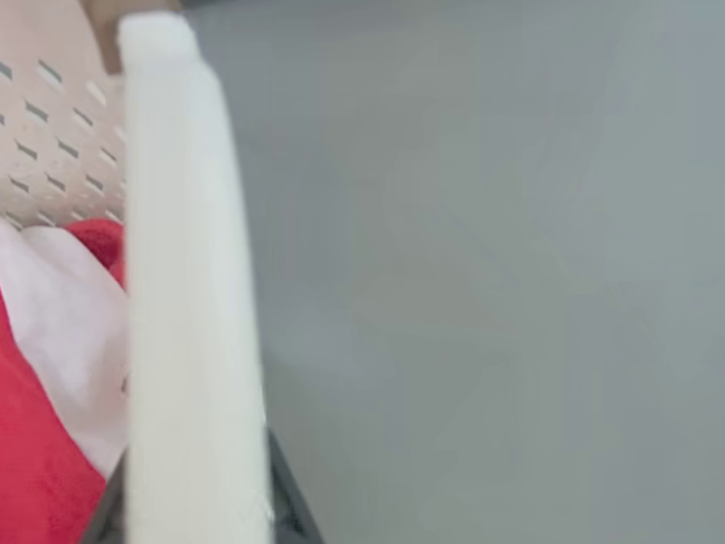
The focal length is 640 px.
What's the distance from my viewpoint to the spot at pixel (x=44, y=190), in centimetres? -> 17.0 cm
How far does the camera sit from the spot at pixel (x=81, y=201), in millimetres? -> 172 mm
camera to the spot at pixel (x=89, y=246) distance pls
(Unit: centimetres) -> 17.1 cm
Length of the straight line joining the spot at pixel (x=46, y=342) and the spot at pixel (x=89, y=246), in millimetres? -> 34 mm
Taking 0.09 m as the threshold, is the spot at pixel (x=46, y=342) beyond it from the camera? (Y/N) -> Y
